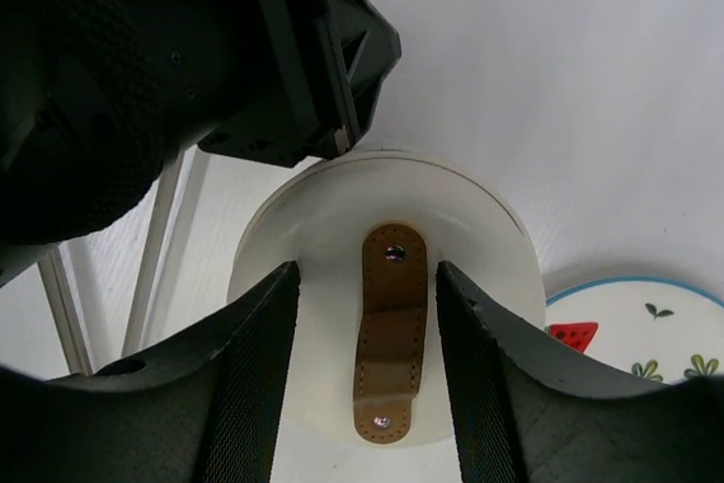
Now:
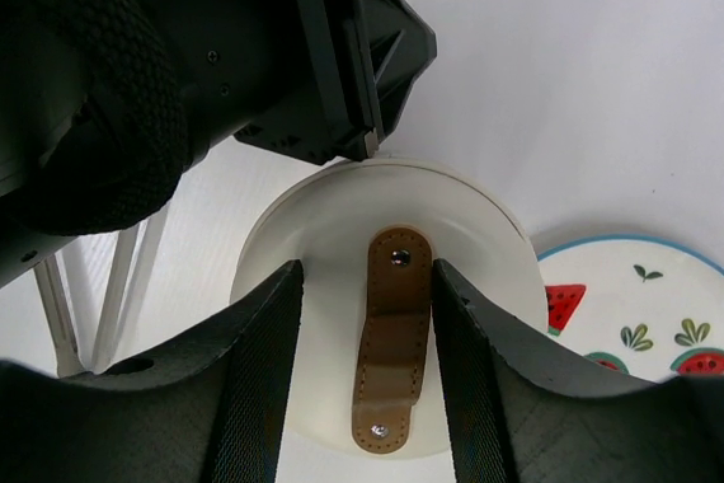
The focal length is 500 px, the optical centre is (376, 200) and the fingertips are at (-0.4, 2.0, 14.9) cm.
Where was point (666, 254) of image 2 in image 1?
[676, 294]
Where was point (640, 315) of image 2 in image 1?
[651, 352]
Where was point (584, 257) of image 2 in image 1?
[596, 297]
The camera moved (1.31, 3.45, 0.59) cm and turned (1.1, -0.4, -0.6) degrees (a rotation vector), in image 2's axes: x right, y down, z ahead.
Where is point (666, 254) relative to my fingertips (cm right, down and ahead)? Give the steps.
Same point in image 1: (676, 294)
Lens distortion: small
With the camera's turn undone = (676, 294) rotated by (-1.1, 0.4, 0.6) degrees = (681, 308)
Shift in y = 308 - 254 = 54 px
Pixels from centre = 308 - 200 = 108 px
Depth = (focal length · move down - pixels from centre · move ahead) / shift = (500 · 3.45 - 108 · 0.59) / 54 = (1725 - 63.72) / 54 = 1661.28 / 54 = 30.8 cm
Right of the camera ≈ 18.1 cm
Down from the camera ≈ 3.4 cm
Offset = (right, down, depth) - fingertips = (18.1, 3.4, 30.8) - (-0.4, 2.0, 14.9) = (18.5, 1.4, 15.9) cm
Would closing now pinch that exact spot? no
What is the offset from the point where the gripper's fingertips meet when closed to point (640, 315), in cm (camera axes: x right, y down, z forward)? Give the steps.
Same point in image 1: (651, 352)
Lens distortion: small
With the camera's turn undone = (651, 352) rotated by (-1.1, 0.4, 0.6) degrees = (656, 366)
Shift in y = 366 - 315 = 51 px
Pixels from centre = 366 - 200 = 166 px
Depth = (focal length · move down - pixels from centre · move ahead) / shift = (500 · 3.45 - 166 · 0.59) / 51 = (1725 - 97.94) / 51 = 1627.06 / 51 = 31.9 cm
Right of the camera ≈ 17.1 cm
Down from the camera ≈ 7.4 cm
Offset = (right, down, depth) - fingertips = (17.1, 7.4, 31.9) - (-0.4, 2.0, 14.9) = (17.5, 5.4, 17.0) cm
Would closing now pinch that exact spot? no
